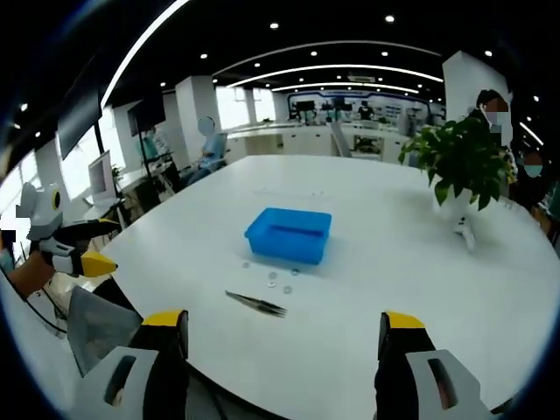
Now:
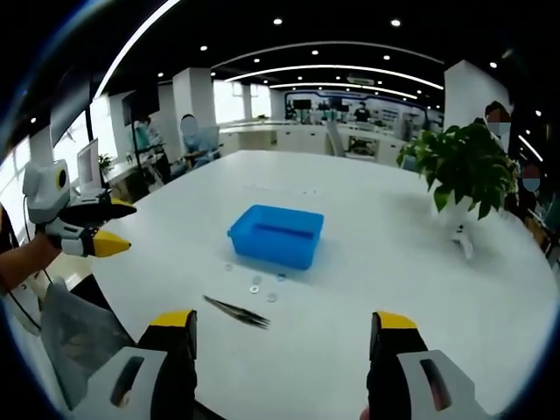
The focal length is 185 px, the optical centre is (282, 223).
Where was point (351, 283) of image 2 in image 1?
[358, 275]
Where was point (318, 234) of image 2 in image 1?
[327, 232]
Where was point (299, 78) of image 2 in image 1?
[301, 79]
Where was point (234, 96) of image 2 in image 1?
[238, 101]
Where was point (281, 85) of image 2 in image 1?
[283, 87]
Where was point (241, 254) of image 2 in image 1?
[257, 253]
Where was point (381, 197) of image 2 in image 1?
[386, 194]
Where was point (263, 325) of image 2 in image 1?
[281, 314]
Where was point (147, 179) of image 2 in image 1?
[157, 188]
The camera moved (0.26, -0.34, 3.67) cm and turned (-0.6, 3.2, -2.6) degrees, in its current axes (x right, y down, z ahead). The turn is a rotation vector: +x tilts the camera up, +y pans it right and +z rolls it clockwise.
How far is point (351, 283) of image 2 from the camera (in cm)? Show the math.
Same point in image 1: (358, 275)
Lens distortion: too large to triangulate
Depth by eye ≈ 29.3 cm
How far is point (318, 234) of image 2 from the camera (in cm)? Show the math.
Same point in image 1: (327, 232)
Lens distortion: small
Corrected for the turn = (327, 232) rotated by (0.6, -3.2, 2.6) degrees = (316, 232)
Shift in x = 316 − 318 = -2 px, too small to triangulate
Depth by eye ≈ 32.7 cm
